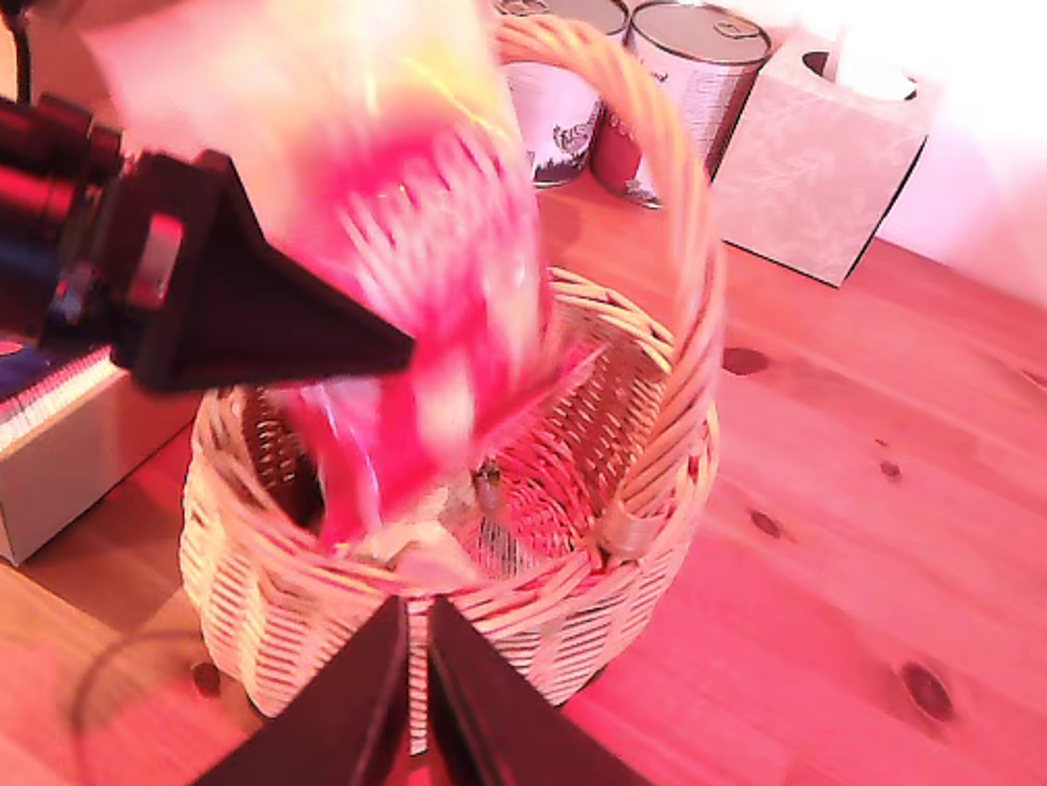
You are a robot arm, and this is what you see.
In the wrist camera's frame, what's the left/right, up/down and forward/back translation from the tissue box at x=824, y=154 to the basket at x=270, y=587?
32.2 cm left, then 23.4 cm down, then 30.3 cm back
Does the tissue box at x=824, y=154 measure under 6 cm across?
No
